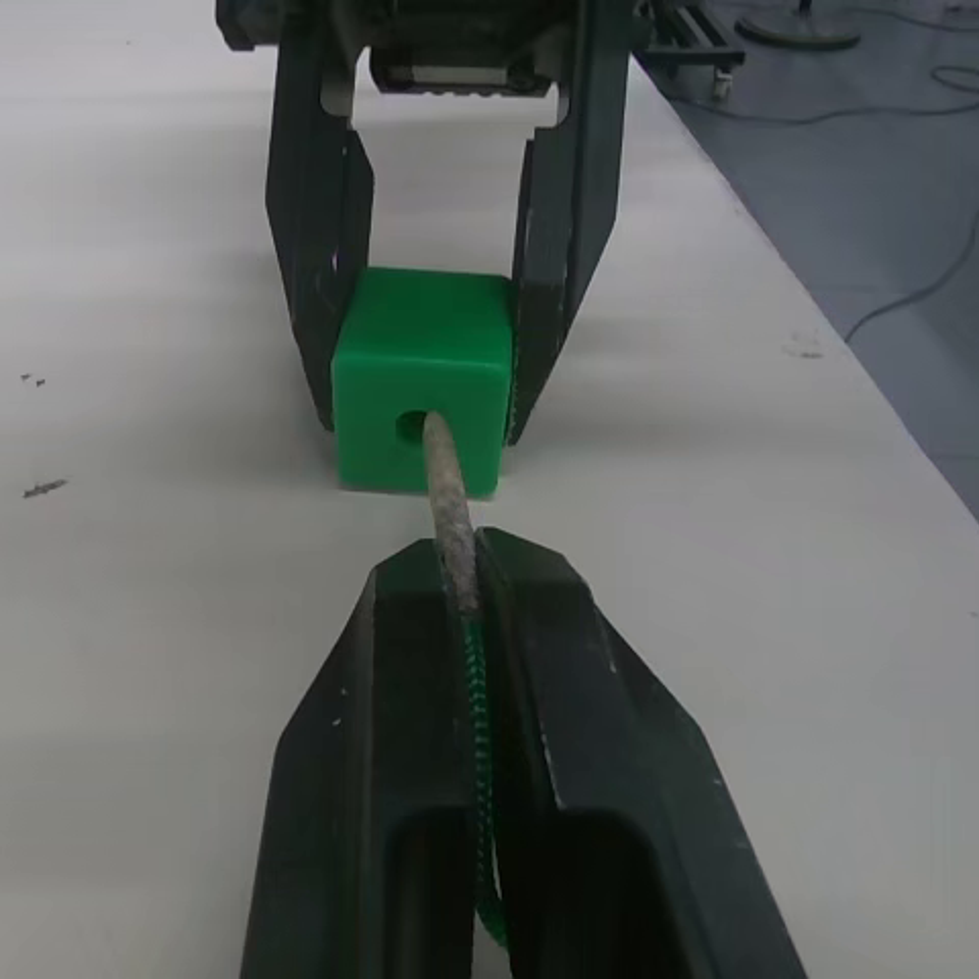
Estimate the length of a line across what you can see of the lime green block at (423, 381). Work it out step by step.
True size: about 2.8 cm
Edges: (332, 377), (511, 386)
Apparent size = sqrt((511 - 332)^2 + (386 - 377)^2) = 179 px
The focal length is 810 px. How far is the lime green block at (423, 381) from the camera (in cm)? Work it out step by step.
Depth = focal length * true size / apparent size = 810 * 2.8 / 179 = 12.7 cm
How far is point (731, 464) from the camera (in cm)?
15.1
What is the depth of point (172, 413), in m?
0.163
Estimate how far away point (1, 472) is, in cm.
15.2
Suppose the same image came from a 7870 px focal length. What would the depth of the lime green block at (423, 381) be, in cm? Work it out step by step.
Depth = focal length * true size / apparent size = 7870 * 2.8 / 179 = 123.1 cm
